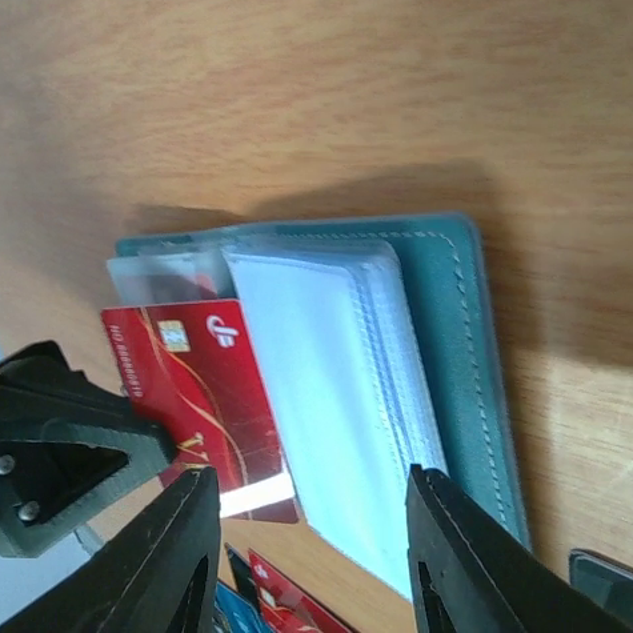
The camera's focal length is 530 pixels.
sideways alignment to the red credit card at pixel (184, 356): left by 0.041 m
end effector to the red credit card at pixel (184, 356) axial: 0.072 m
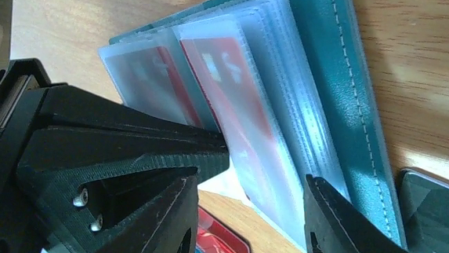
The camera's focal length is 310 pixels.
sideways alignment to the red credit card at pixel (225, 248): left by 0.018 m
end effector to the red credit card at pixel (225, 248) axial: 0.074 m
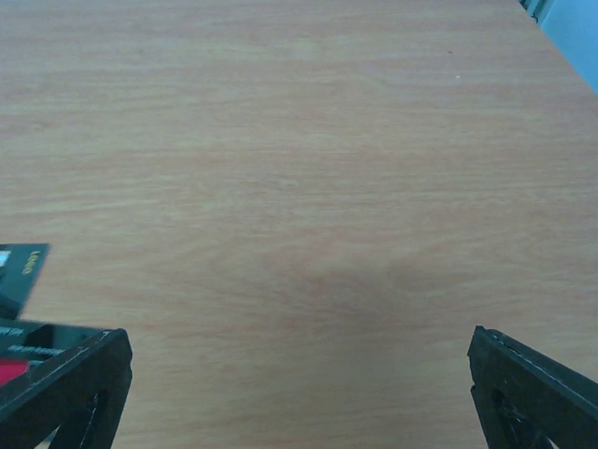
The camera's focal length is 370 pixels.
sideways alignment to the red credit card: left by 0.145 m
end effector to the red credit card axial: 0.063 m
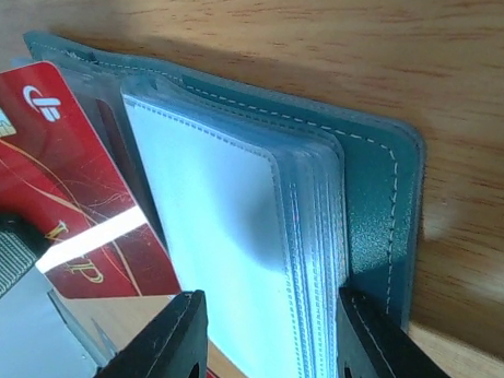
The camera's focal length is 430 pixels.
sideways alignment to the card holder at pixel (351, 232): right by 0.016 m
